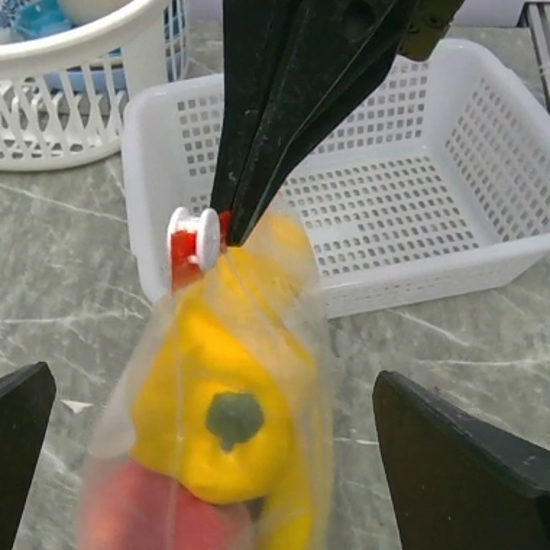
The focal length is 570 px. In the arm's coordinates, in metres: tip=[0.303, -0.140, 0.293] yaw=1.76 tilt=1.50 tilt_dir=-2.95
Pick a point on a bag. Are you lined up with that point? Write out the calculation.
Bag: pixel (216, 442)
Spot straight below the gripper: (236, 474)
Error right in the picture ~ -0.007 m
Error up in the picture ~ 0.010 m
Picture right, in the arm's axes = (cos(yaw), sin(yaw)) = (cos(1.76), sin(1.76)) = (-0.188, 0.982)
Picture up, in the arm's axes = (-sin(yaw), cos(yaw)) = (-0.982, -0.188)
Move = error right * picture right + error up * picture up = -0.007 * (-0.188, 0.982) + 0.010 * (-0.982, -0.188) = (-0.009, -0.009) m
Goal = tip + move = (0.303, -0.140) + (-0.009, -0.009) = (0.294, -0.149) m
Distance to move = sqrt((-0.009)**2 + (-0.009)**2) = 0.013 m
Lined up (within 0.02 m)? 0.013 < 0.02, so yes
